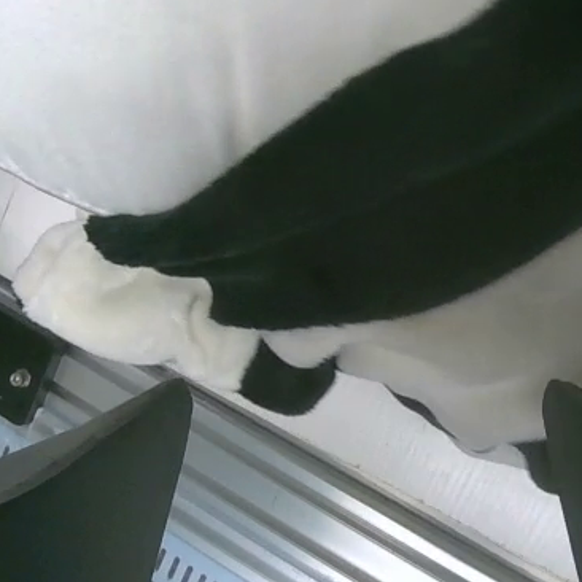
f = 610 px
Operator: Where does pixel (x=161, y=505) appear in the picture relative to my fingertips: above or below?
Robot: below
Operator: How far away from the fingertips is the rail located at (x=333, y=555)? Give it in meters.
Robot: 0.29
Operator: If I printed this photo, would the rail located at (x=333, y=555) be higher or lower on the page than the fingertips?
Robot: lower
